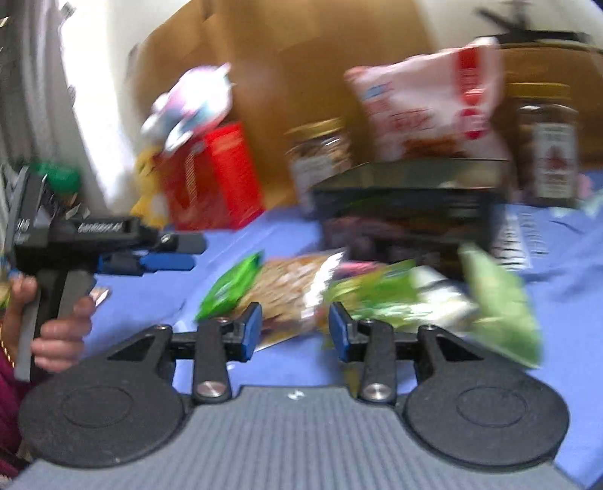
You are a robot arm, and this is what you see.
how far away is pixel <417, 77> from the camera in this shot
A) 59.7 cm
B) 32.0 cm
B
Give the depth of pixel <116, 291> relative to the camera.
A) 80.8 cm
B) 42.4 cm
B
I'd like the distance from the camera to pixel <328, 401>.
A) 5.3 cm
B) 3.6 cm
A
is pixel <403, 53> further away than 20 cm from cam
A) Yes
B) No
A
